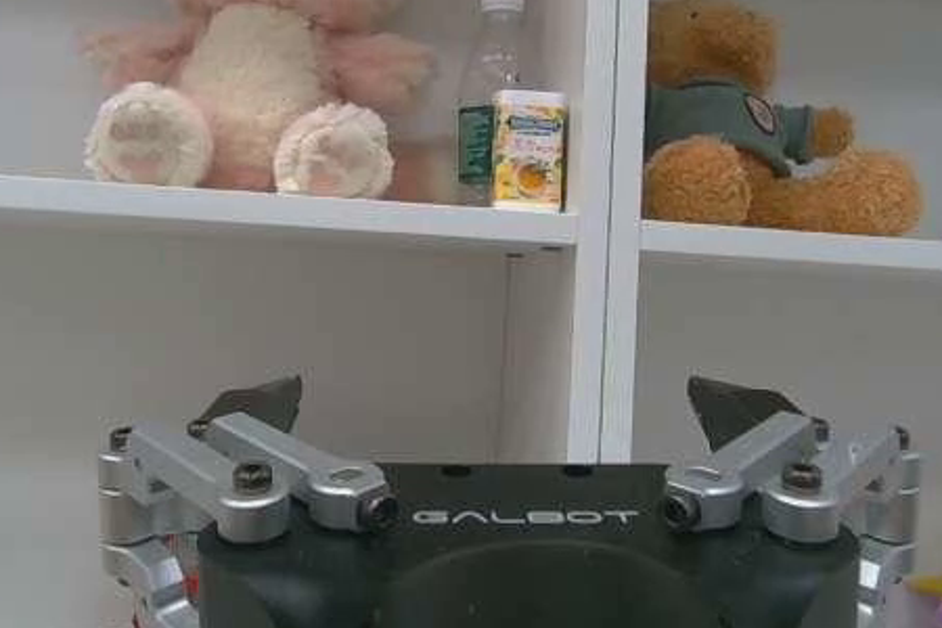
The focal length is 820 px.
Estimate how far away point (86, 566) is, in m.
0.654
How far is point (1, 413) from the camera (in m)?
0.656
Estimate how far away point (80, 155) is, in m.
0.682
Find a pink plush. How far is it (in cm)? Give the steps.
Position in the image: (268, 88)
Endpoints: (140, 25), (414, 42)
Apparent span = √((414 − 140)² + (42 − 25)²) = 275 px
Actual span ≈ 19.6 cm
Distance from the camera = focal length × actual span ÷ apparent span = 820 × 19.6 ÷ 275 = 58.4 cm
